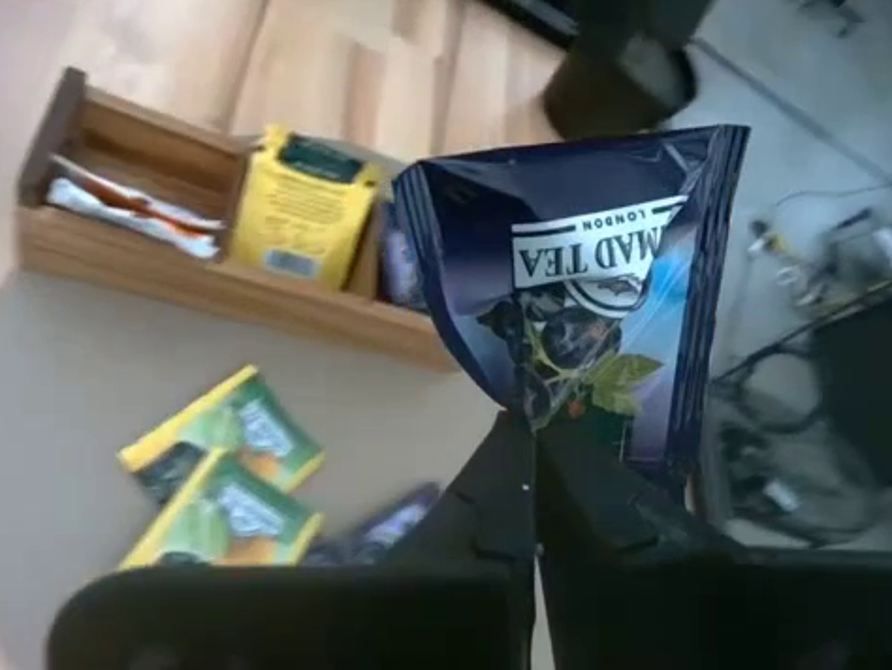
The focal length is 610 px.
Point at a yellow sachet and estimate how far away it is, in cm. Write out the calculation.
Location: (311, 187)
Endpoints: (244, 190), (361, 229)
Size in pixels = √((361 − 244)² + (229 − 190)²) = 123 px
Physical size ≈ 6.6 cm
Distance = focal length × physical size ÷ size in pixels = 610 × 6.6 ÷ 123 = 32.7 cm
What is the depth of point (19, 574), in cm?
24.7
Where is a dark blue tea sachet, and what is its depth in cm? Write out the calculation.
Location: (565, 234)
Endpoints: (419, 265), (715, 311)
Size in pixels = √((715 − 419)² + (311 − 265)²) = 300 px
Physical size ≈ 5.3 cm
Distance = focal length × physical size ÷ size in pixels = 610 × 5.3 ÷ 300 = 10.8 cm
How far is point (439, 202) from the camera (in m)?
0.10
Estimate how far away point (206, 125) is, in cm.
37.2
